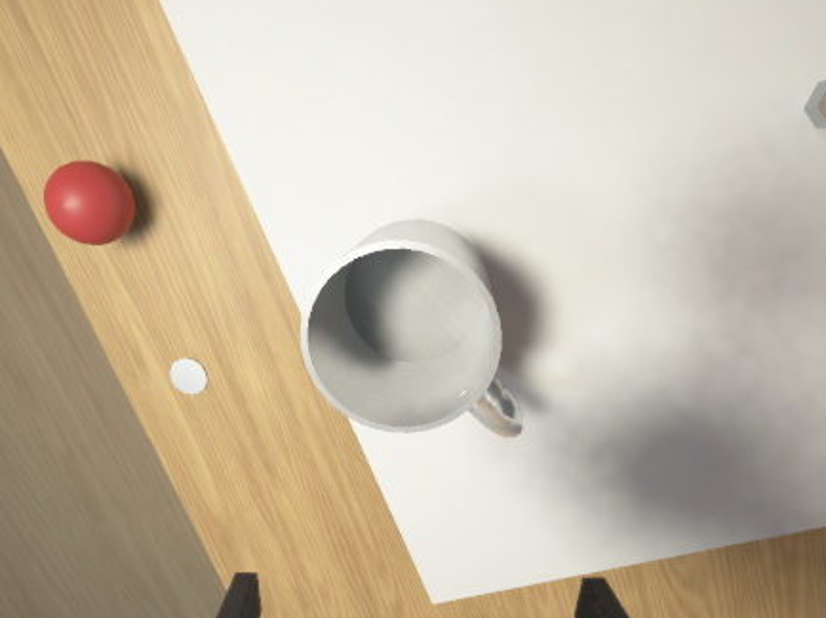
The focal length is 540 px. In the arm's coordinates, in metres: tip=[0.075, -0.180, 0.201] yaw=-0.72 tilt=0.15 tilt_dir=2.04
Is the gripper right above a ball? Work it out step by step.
Ball: at (88, 202)
Going straight down, the gripper lands at: (441, 332)
Gap right in the image ≈ -0.176 m
Gap up in the image ≈ 0.068 m
Image right, in the arm's axes = (cos(yaw), sin(yaw)) = (cos(-0.72), sin(-0.72)) = (0.752, -0.659)
Image up, in the arm's axes = (-sin(yaw), cos(yaw)) = (0.659, 0.752)
Move = gap right × image right + gap up × image up = -0.176 × (0.752, -0.659) + 0.068 × (0.659, 0.752) = (-0.088, 0.167) m
Goal = tip + move = (0.075, -0.180) + (-0.088, 0.167) = (-0.013, -0.013) m
Distance to move = √((-0.088)² + 0.167²) = 0.189 m
Lined up (within 0.02 m)? 0.189 ≥ 0.02, so no
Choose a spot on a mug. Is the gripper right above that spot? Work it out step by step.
Mug: at (408, 333)
Going straight down, the gripper lands at: (441, 332)
Gap right in the image ≈ -0.018 m
Gap up in the image ≈ -0.002 m
Image right, in the arm's axes = (cos(yaw), sin(yaw)) = (cos(-0.72), sin(-0.72)) = (0.752, -0.659)
Image up, in the arm's axes = (-sin(yaw), cos(yaw)) = (0.659, 0.752)
Move = gap right × image right + gap up × image up = -0.018 × (0.752, -0.659) + (-0.002) × (0.659, 0.752) = (-0.015, 0.010) m
Goal = tip + move = (0.075, -0.180) + (-0.015, 0.010) = (0.060, -0.170) m
Distance to move = √((-0.015)² + 0.010²) = 0.018 m
Lined up (within 0.02 m)? 0.018 < 0.02, so yes
